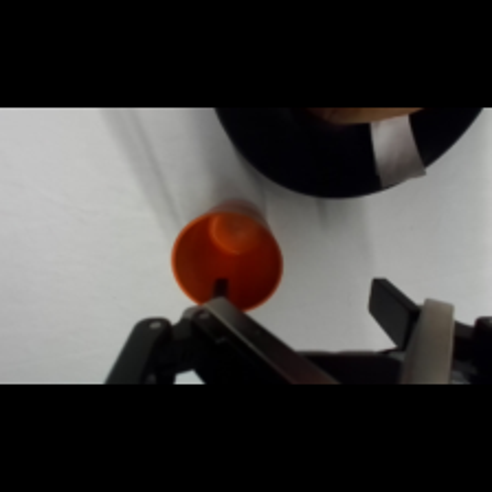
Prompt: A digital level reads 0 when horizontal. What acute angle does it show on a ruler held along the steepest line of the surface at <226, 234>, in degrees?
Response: 1 degree

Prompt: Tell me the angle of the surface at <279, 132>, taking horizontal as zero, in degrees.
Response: 54 degrees

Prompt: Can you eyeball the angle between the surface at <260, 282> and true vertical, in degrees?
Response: 8 degrees

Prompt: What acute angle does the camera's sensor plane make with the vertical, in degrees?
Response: 69 degrees

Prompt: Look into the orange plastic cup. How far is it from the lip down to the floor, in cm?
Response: 7.8 centimeters

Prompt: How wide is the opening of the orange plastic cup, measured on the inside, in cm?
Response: 7.3 centimeters

